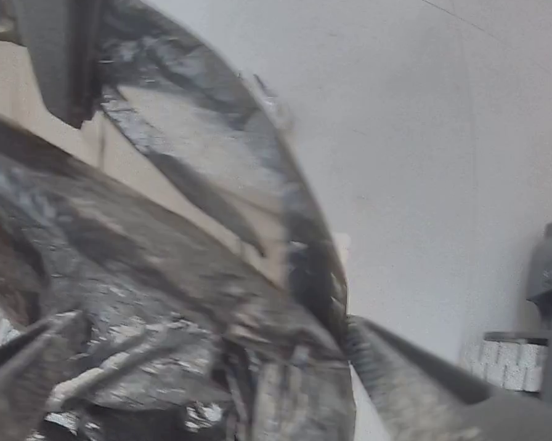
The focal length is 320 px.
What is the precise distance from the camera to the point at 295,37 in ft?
1.621

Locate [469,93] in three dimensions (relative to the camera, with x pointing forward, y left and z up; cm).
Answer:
(56.7, -39.0, 22.8)

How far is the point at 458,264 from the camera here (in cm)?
46.2

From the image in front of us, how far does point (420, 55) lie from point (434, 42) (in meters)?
0.071

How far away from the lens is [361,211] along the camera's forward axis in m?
0.440

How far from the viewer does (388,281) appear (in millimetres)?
426

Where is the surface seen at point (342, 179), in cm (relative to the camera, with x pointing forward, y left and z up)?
(44.5, -9.3, 5.4)

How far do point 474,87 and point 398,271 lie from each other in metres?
0.425

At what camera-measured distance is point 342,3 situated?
55.0 centimetres

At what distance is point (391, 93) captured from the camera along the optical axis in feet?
1.675

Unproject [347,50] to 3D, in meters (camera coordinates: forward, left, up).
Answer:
(0.514, -0.137, 0.289)

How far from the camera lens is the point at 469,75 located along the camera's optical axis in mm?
582

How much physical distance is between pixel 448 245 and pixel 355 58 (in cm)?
33.6

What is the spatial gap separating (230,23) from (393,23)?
33.9cm

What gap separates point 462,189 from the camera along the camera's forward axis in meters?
0.497

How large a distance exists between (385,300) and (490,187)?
286 mm

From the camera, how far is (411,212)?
461 millimetres

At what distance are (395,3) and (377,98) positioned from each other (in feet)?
0.975
